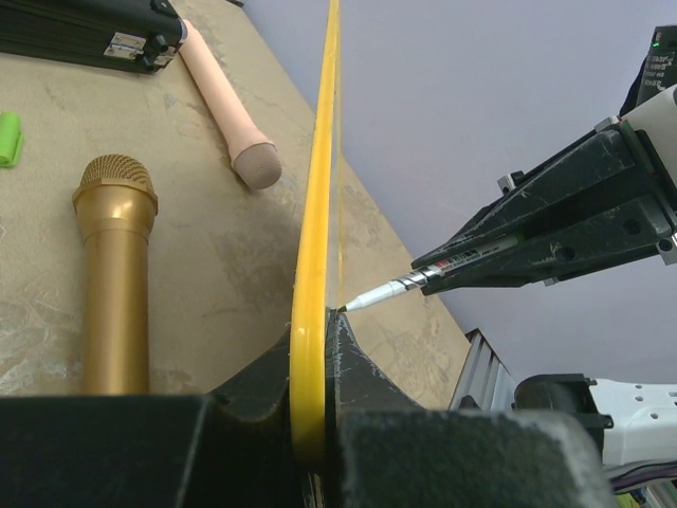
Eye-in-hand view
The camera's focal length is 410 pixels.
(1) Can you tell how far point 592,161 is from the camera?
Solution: 20.1 cm
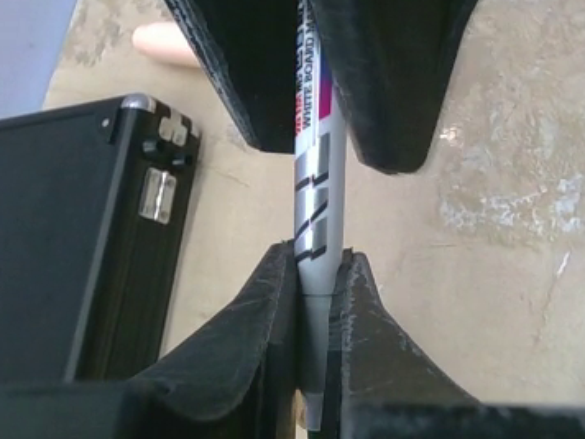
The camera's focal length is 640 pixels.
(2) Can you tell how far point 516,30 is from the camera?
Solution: 33.6 cm
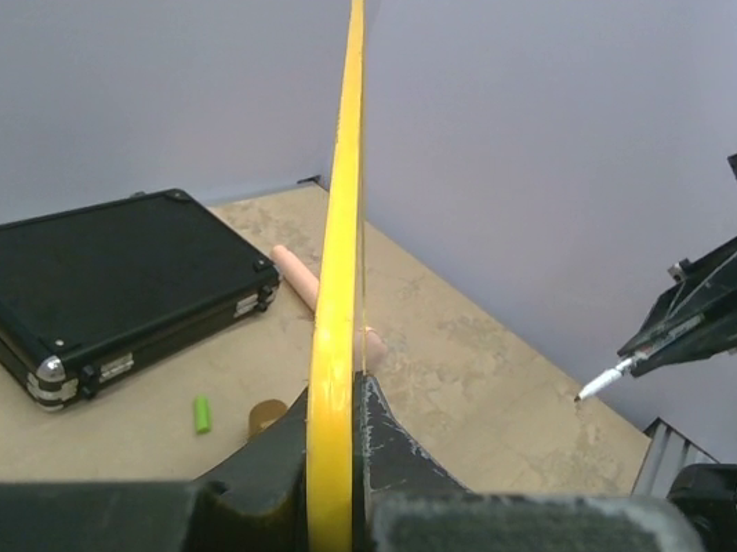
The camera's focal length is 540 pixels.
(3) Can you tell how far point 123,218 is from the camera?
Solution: 63.4 cm
